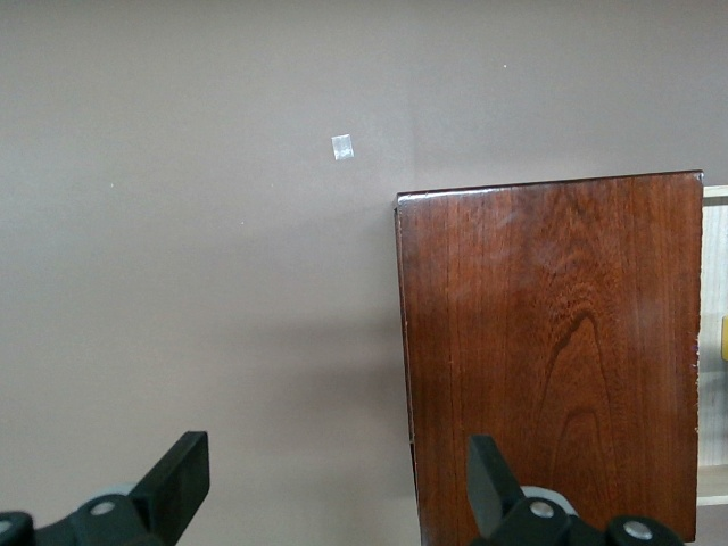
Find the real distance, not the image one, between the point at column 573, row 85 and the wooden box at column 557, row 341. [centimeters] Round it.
About 36cm

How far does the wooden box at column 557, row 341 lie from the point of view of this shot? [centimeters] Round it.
About 38cm

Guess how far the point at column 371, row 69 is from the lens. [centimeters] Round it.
About 56cm

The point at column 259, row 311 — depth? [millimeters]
About 603mm

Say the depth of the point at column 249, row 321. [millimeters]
About 605mm

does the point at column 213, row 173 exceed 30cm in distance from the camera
Yep

